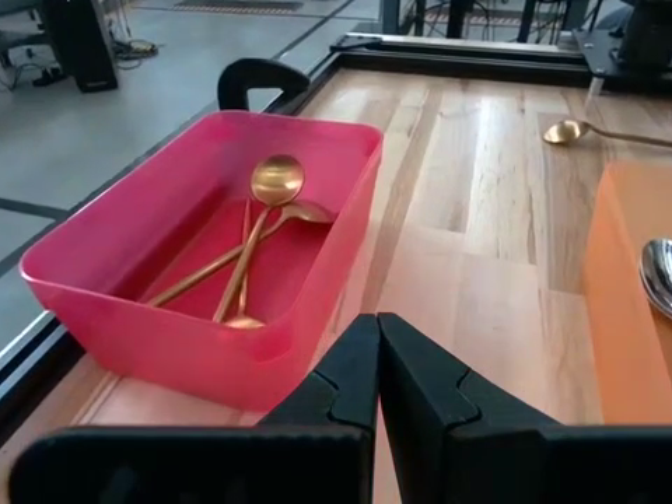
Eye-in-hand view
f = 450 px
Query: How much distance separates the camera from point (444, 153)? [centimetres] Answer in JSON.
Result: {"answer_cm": 41.2}
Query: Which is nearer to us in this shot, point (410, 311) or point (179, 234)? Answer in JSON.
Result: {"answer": "point (410, 311)"}
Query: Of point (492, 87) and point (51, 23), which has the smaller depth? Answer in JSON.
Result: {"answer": "point (492, 87)"}
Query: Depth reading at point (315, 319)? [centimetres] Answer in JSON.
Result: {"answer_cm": 20.9}
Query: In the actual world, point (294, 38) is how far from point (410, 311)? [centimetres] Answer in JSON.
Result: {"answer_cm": 413.8}
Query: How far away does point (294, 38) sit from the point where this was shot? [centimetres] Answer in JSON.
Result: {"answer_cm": 392.4}
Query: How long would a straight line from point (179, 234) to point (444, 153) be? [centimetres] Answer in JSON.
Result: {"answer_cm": 24.3}
